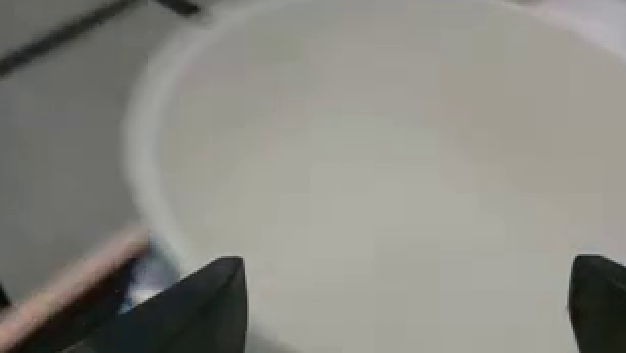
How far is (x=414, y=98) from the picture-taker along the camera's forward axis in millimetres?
231

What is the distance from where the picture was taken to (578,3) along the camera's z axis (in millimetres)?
531

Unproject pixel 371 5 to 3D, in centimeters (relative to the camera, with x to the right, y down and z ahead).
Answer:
(2.0, -5.8, 22.1)

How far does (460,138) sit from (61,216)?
1311mm

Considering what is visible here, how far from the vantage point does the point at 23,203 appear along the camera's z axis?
1423 mm

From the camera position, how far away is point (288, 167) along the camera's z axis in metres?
0.221

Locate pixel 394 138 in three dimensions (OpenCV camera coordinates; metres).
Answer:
(0.029, -0.013, 0.233)

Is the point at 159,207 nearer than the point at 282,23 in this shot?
Yes

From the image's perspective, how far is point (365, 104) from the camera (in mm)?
231

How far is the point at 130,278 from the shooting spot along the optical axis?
323 mm

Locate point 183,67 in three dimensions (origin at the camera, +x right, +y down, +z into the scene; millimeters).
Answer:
(-37, -31, 190)

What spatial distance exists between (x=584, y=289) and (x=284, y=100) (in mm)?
137

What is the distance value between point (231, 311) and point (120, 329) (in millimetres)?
20

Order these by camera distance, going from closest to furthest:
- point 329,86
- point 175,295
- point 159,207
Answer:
point 175,295, point 159,207, point 329,86

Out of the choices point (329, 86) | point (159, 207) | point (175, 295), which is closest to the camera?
point (175, 295)

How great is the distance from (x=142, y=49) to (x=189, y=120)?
170.9cm

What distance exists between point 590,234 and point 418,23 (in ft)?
0.294

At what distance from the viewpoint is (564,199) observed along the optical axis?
0.209 m

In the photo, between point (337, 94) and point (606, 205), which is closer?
point (606, 205)

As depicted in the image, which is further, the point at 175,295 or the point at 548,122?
the point at 548,122

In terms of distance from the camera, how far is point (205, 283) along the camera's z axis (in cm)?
9.5

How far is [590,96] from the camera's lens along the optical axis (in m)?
0.207

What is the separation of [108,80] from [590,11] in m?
1.419
